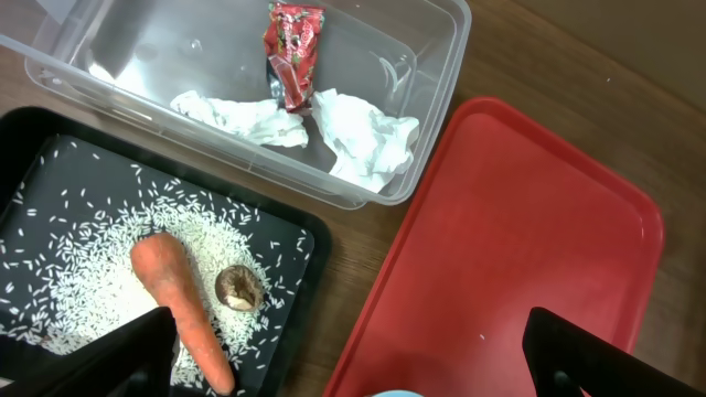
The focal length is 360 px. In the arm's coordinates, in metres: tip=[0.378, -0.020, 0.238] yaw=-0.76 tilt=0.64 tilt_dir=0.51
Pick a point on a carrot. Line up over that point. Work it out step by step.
Carrot: pixel (182, 310)
Going straight down, the gripper lands at: (293, 273)
Gap right in the image ≈ -0.088 m
Gap up in the image ≈ -0.027 m
Image right, in the arm's axes = (cos(yaw), sin(yaw)) = (cos(-0.76), sin(-0.76)) = (0.725, -0.689)
Image up, in the arm's axes = (-sin(yaw), cos(yaw)) = (0.689, 0.725)
Move = gap right × image right + gap up × image up = -0.088 × (0.725, -0.689) + (-0.027) × (0.689, 0.725) = (-0.082, 0.041) m
Goal = tip + move = (0.378, -0.020) + (-0.082, 0.041) = (0.296, 0.021) m
Distance to move = √((-0.082)² + 0.041²) = 0.092 m
Lined up already (within 0.02 m)? 0.092 ≥ 0.02, so no
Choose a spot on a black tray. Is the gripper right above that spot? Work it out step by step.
Black tray: pixel (318, 245)
Going straight down, the gripper lands at: (293, 273)
Gap right in the image ≈ 0.022 m
Gap up in the image ≈ 0.026 m
Image right, in the arm's axes = (cos(yaw), sin(yaw)) = (cos(-0.76), sin(-0.76)) = (0.725, -0.689)
Image up, in the arm's axes = (-sin(yaw), cos(yaw)) = (0.689, 0.725)
Move = gap right × image right + gap up × image up = 0.022 × (0.725, -0.689) + 0.026 × (0.689, 0.725) = (0.034, 0.004) m
Goal = tip + move = (0.378, -0.020) + (0.034, 0.004) = (0.412, -0.016) m
Distance to move = √(0.034² + 0.004²) = 0.034 m
Lined up (within 0.02 m)? 0.034 ≥ 0.02, so no
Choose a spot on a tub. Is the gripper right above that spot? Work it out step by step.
Tub: pixel (441, 88)
Going straight down, the gripper lands at: (293, 273)
Gap right in the image ≈ 0.105 m
Gap up in the image ≈ 0.149 m
Image right, in the arm's axes = (cos(yaw), sin(yaw)) = (cos(-0.76), sin(-0.76)) = (0.725, -0.689)
Image up, in the arm's axes = (-sin(yaw), cos(yaw)) = (0.689, 0.725)
Move = gap right × image right + gap up × image up = 0.105 × (0.725, -0.689) + 0.149 × (0.689, 0.725) = (0.179, 0.036) m
Goal = tip + move = (0.378, -0.020) + (0.179, 0.036) = (0.557, 0.016) m
Distance to move = √(0.179² + 0.036²) = 0.183 m
Lined up (within 0.02 m)? 0.183 ≥ 0.02, so no
